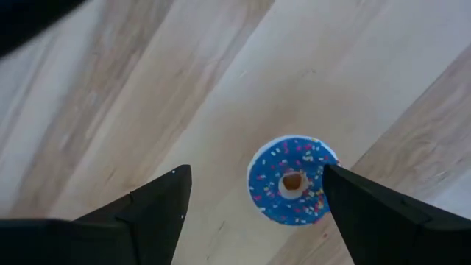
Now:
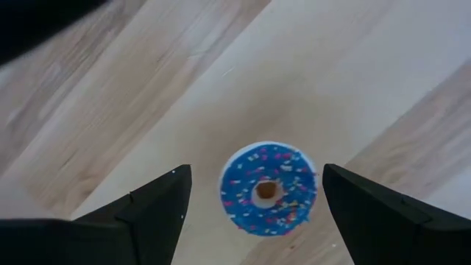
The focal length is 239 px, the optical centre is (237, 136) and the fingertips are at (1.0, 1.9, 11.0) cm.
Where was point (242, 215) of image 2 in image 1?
[272, 207]
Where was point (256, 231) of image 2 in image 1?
[287, 221]
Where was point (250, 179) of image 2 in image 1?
[275, 172]
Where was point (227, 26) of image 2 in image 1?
[235, 35]
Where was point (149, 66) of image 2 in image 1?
[171, 80]
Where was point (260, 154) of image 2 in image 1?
[282, 148]
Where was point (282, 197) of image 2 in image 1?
[308, 187]
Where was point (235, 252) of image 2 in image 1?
[271, 242]
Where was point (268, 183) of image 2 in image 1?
[294, 175]
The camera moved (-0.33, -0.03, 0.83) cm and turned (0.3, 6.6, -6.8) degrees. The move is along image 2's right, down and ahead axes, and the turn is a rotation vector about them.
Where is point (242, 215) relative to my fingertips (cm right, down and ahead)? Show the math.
Match in image 1: (272, 207)
Lens distortion: small
Corrected for the turn = (272, 207) rotated by (-0.3, -6.6, 6.8) degrees = (236, 210)
Disparity in x = 236 − 242 = -6 px, too small to triangulate
Depth ≈ 11.8 cm
Right of the camera = (x − centre x) × depth / focal length = (242 − 237) × 11.8 / 239 = 0.2 cm
Down from the camera = (y − centre y) × depth / focal length = (215 − 136) × 11.8 / 239 = 3.9 cm
From the fingertips = (right, down, depth) − fingertips = (0.2, 3.9, 11.8) − (1.0, 1.9, 11.0) = (-0.8, 2.0, 0.8) cm
Would closing now pinch that exact spot? no
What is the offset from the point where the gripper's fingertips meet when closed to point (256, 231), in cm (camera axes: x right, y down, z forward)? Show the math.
Match in image 1: (287, 221)
Lens distortion: small
Corrected for the turn = (287, 221) rotated by (-0.3, -6.6, 6.8) degrees = (249, 225)
Disparity in x = 249 − 256 = -7 px, too small to triangulate
Depth ≈ 11.9 cm
Right of the camera = (x − centre x) × depth / focal length = (256 − 237) × 11.9 / 239 = 0.9 cm
Down from the camera = (y − centre y) × depth / focal length = (231 − 136) × 11.9 / 239 = 4.7 cm
From the fingertips = (right, down, depth) − fingertips = (0.9, 4.7, 11.9) − (1.0, 1.9, 11.0) = (-0.1, 2.8, 0.9) cm
Would closing now pinch that exact spot? no
